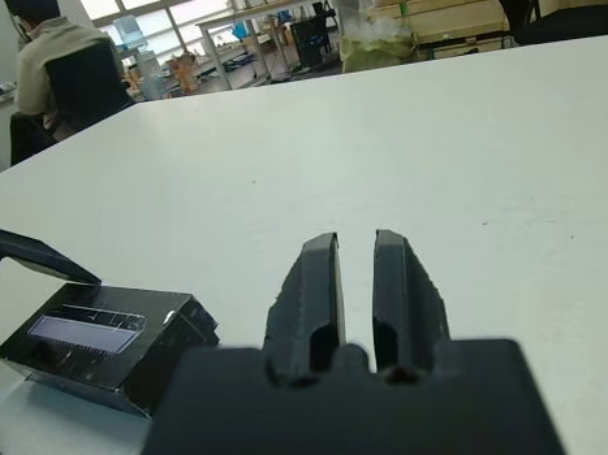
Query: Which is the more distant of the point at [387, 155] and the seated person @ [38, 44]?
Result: the seated person @ [38, 44]
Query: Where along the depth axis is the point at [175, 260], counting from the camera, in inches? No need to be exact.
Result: 12 in
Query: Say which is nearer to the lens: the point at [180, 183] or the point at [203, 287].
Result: the point at [203, 287]
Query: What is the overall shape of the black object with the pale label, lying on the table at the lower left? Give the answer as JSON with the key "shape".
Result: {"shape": "rectangular box"}
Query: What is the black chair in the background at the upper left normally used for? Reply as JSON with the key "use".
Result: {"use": "sitting"}
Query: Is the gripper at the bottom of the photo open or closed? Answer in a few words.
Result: Open, with a narrow gap
